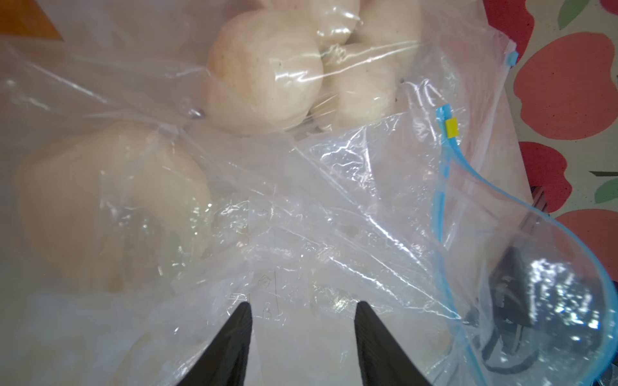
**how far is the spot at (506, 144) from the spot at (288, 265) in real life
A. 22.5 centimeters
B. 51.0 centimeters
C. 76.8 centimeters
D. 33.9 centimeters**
B

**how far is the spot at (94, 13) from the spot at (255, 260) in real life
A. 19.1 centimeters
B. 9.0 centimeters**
A

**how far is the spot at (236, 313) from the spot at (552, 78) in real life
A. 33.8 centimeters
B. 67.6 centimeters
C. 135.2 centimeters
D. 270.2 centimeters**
B

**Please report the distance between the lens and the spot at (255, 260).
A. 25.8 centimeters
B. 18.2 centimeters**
B

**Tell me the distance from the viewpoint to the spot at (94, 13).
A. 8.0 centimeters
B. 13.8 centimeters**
B

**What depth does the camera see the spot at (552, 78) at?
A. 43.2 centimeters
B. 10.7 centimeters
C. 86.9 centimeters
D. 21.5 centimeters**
A

